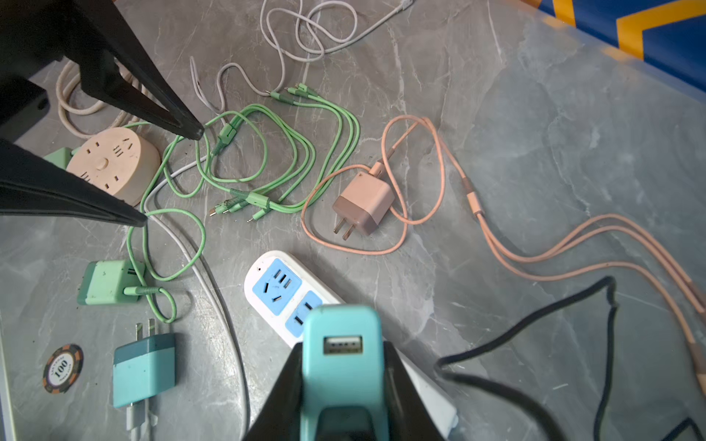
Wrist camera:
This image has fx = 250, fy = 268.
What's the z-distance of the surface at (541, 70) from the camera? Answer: Depth: 28.2 centimetres.
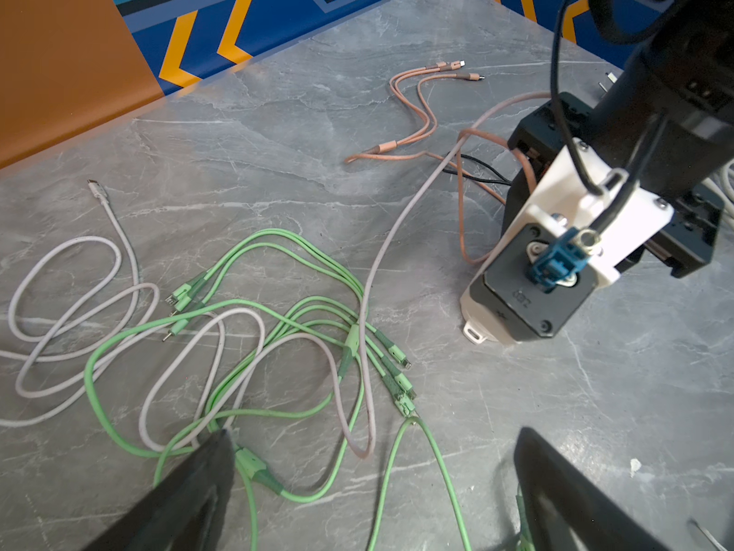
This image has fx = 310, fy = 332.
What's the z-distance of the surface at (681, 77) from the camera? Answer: Depth: 11.2 centimetres.
